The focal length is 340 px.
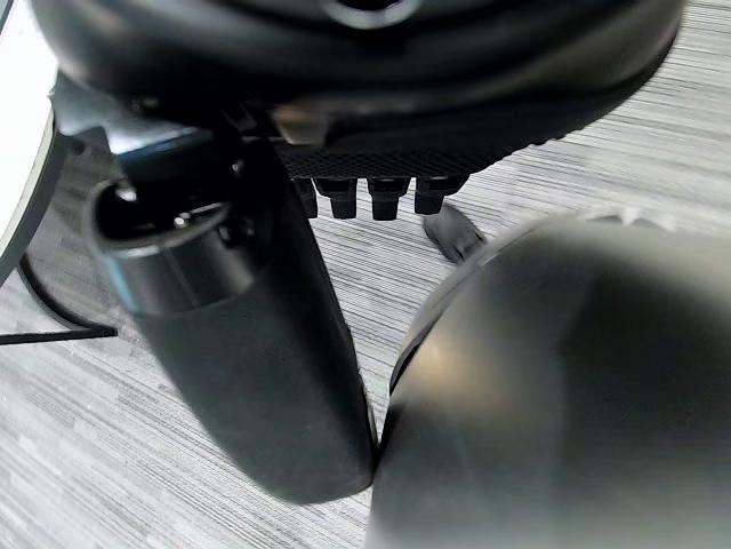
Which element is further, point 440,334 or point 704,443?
point 440,334

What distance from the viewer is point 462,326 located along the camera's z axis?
133 millimetres

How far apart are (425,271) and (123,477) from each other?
0.85m

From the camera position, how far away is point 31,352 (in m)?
0.95

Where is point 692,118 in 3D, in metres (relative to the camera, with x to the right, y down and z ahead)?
(0.503, -0.257, 0.521)

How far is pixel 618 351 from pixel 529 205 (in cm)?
53.5

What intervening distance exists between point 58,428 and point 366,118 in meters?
1.22

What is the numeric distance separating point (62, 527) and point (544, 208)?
134.0 centimetres

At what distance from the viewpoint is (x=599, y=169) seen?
556 mm

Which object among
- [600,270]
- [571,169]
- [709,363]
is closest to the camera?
[709,363]

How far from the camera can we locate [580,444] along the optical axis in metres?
0.08

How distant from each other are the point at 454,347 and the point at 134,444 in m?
0.95

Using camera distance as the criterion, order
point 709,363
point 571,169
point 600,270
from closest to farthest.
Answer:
point 709,363 < point 600,270 < point 571,169

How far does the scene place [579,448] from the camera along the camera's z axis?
0.08 metres

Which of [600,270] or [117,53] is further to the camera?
[600,270]

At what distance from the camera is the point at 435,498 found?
0.09 metres

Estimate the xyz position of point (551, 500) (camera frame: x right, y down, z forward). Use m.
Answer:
(0.045, 0.052, 0.083)

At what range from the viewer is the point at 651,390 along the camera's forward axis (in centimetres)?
10.0

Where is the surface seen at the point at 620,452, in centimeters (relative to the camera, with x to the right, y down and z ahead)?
(5.4, 3.5, 7.2)

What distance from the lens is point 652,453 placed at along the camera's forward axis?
0.286ft

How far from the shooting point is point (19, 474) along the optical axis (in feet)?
3.05

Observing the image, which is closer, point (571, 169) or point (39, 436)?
point (571, 169)
